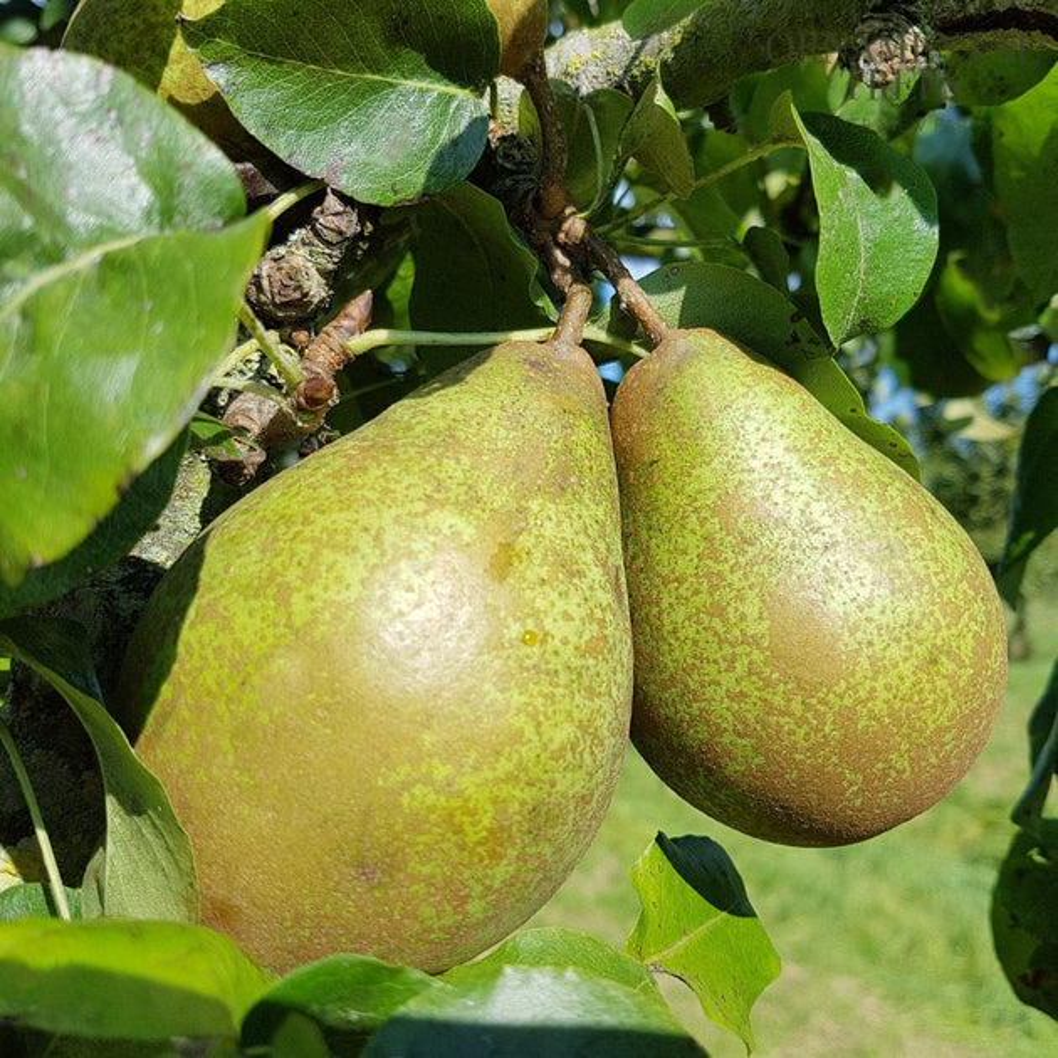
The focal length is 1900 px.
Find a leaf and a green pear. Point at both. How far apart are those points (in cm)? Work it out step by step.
Leaf: pixel (769, 340), depth ≈ 33.9 cm
Green pear: pixel (400, 670), depth ≈ 27.0 cm
Offset in the image plane ≈ 8.2 cm
Depth offset = 33.9 - 27.0 = 6.9 cm
Distance = √(offset in the image plane² + depth offset²) = √(8.2² + 6.9²) = 10.7 cm
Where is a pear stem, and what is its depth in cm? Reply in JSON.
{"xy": [548, 140], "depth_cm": 33.4}
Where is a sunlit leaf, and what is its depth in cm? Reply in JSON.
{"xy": [867, 227], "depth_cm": 33.1}
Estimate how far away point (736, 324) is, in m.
0.340
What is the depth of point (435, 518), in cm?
28.1
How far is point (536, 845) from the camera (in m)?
0.280
